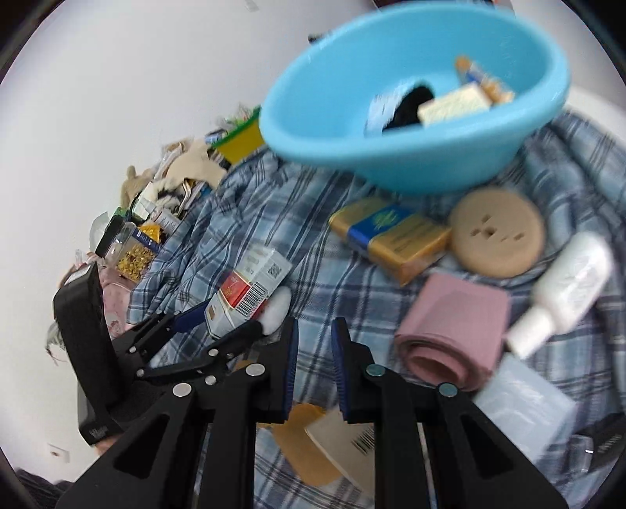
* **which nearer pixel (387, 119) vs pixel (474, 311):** pixel (474, 311)
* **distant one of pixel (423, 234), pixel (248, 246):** pixel (248, 246)
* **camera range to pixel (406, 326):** 127 millimetres
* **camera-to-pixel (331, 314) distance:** 193 millimetres
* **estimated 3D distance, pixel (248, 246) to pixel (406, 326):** 213 millimetres
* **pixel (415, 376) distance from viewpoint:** 133 millimetres
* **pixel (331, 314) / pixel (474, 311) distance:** 112 millimetres
